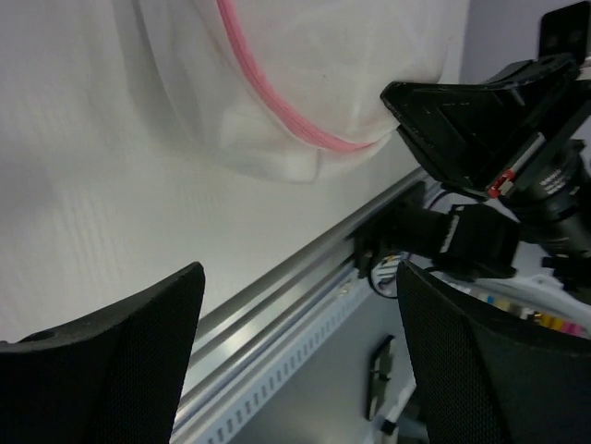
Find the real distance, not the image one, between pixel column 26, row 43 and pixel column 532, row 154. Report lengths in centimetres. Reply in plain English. The Euclidean distance from pixel column 26, row 43 to pixel column 532, row 154 measures 27.0 cm.
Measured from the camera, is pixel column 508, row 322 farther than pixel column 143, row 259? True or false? false
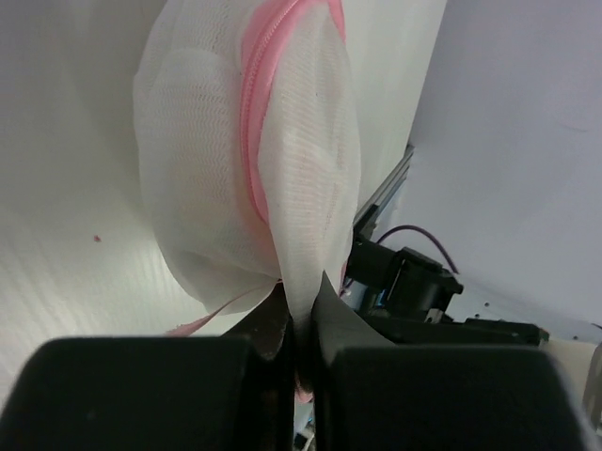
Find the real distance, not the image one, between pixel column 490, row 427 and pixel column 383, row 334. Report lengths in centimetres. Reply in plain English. The Euclidean distance from pixel column 490, row 427 to pixel column 383, row 334 measures 20.1 cm.
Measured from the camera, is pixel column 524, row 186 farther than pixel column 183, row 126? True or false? true
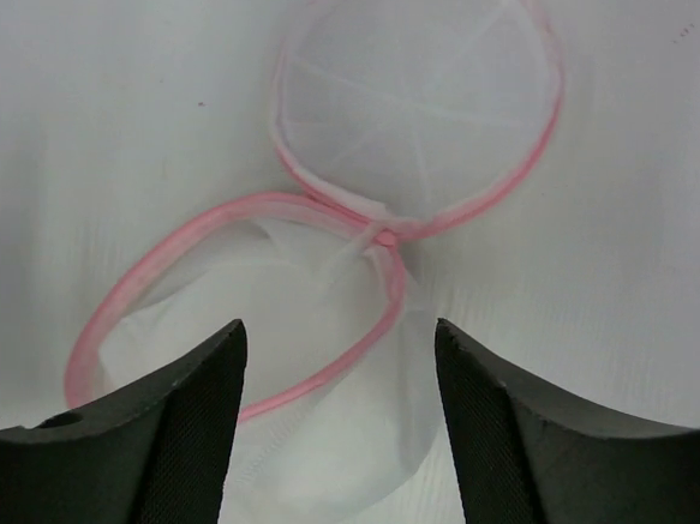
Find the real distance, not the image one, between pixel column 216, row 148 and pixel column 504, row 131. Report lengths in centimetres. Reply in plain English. The Euclidean distance from pixel column 216, row 148 to pixel column 504, row 131 measures 17.2 cm.
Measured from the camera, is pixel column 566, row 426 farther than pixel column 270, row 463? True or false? false
